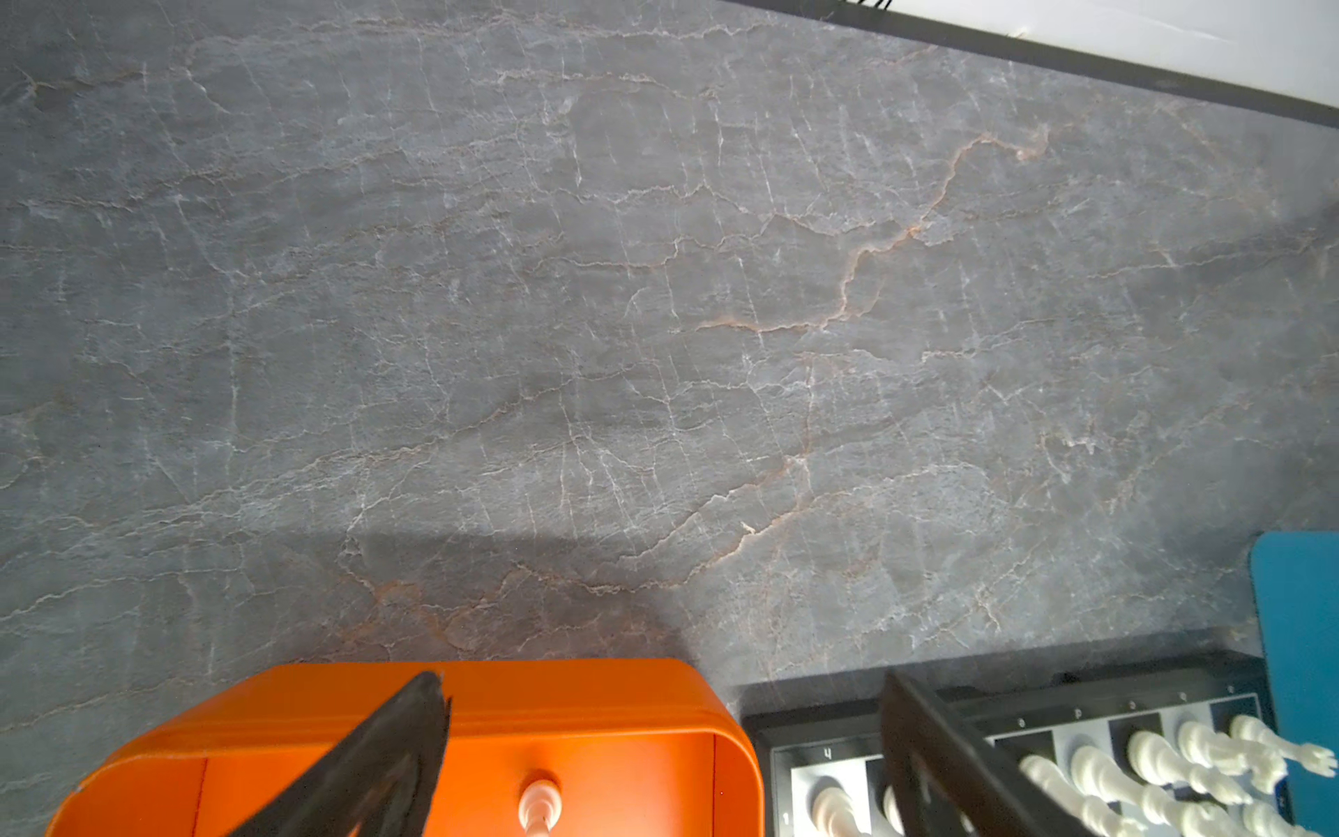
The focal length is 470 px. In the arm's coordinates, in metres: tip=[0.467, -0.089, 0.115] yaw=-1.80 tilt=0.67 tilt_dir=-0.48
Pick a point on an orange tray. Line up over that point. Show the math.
Orange tray: pixel (621, 727)
Going straight down, the gripper lands at: (613, 603)
Offset right in the picture ≈ -0.003 m
Offset up in the picture ≈ -0.023 m
Picture right, in the arm's axes = (cos(yaw), sin(yaw)) = (cos(-1.80), sin(-1.80)) = (-0.227, -0.974)
Picture up, in the arm's axes = (-sin(yaw), cos(yaw)) = (0.974, -0.227)
Move = offset right × picture right + offset up × picture up = -0.003 × (-0.227, -0.974) + (-0.023) × (0.974, -0.227) = (-0.022, 0.008) m
Target = tip + move = (0.467, -0.089) + (-0.022, 0.008) = (0.445, -0.081) m
Length of the move = √((-0.022)² + 0.008²) = 0.023 m
Already lined up (within 0.02 m)? 0.023 ≥ 0.02, so no
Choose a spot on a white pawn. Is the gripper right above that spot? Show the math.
White pawn: pixel (1160, 765)
Going straight down, the gripper lands at: (613, 603)
Offset right in the picture ≈ 0.241 m
Offset up in the picture ≈ -0.069 m
Picture right, in the arm's axes = (cos(yaw), sin(yaw)) = (cos(-1.80), sin(-1.80)) = (-0.227, -0.974)
Picture up, in the arm's axes = (-sin(yaw), cos(yaw)) = (0.974, -0.227)
Move = offset right × picture right + offset up × picture up = 0.241 × (-0.227, -0.974) + (-0.069) × (0.974, -0.227) = (-0.122, -0.219) m
Target = tip + move = (0.467, -0.089) + (-0.122, -0.219) = (0.345, -0.308) m
Length of the move = √((-0.122)² + (-0.219)²) = 0.251 m
Lined up (within 0.02 m)? 0.251 ≥ 0.02, so no
